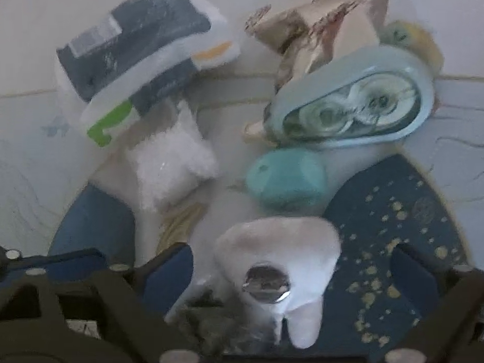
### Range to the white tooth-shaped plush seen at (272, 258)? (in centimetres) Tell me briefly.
14 centimeters or so.

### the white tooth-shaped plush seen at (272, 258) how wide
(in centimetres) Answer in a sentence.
I'd estimate 5 centimeters.

